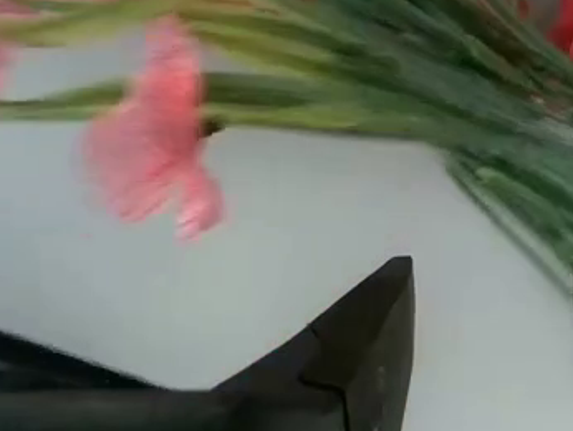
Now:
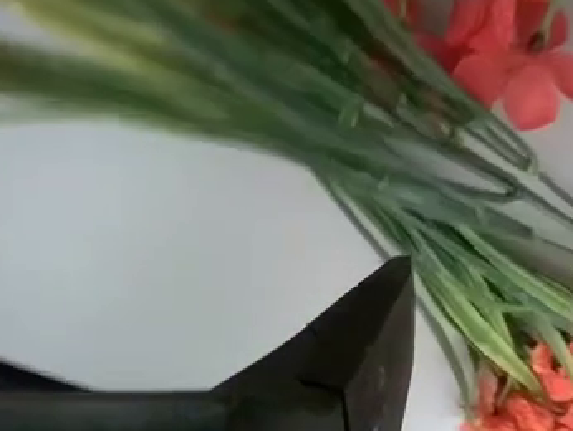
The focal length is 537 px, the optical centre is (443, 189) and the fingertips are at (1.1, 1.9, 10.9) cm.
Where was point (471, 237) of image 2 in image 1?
out of view
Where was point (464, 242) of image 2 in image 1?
out of view
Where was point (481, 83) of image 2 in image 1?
out of view
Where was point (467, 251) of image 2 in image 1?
out of view
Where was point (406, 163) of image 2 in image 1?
[537, 145]
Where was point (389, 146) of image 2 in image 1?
[520, 130]
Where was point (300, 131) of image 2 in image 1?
[436, 129]
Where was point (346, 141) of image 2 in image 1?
[481, 130]
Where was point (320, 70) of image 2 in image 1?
[454, 67]
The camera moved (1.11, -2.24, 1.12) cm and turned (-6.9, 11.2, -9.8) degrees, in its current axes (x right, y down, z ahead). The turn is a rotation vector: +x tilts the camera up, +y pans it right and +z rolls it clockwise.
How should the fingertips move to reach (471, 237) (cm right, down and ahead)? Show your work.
In image 1: out of view, so can't triangulate
Estimated depth ≈ 16.7 cm
Right of the camera = (x - centre x) × depth / focal length = (471 - 443) × 16.7 / 537 = 0.9 cm
Down from the camera = (y - centre y) × depth / focal length = (237 - 189) × 16.7 / 537 = 1.5 cm
From the fingertips = (right, down, depth) - fingertips = (0.9, 1.5, 16.7) - (1.1, 1.9, 10.9) = (-0.2, -0.4, 5.8) cm
If I closed now, would that point be between the fingertips? no
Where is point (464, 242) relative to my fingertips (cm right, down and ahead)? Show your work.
In image 1: out of view, so can't triangulate
Estimated depth ≈ 16.8 cm
Right of the camera = (x - centre x) × depth / focal length = (464 - 443) × 16.8 / 537 = 0.7 cm
Down from the camera = (y - centre y) × depth / focal length = (242 - 189) × 16.8 / 537 = 1.7 cm
From the fingertips = (right, down, depth) - fingertips = (0.7, 1.7, 16.8) - (1.1, 1.9, 10.9) = (-0.4, -0.2, 5.9) cm
If I closed now, would that point be between the fingertips? no
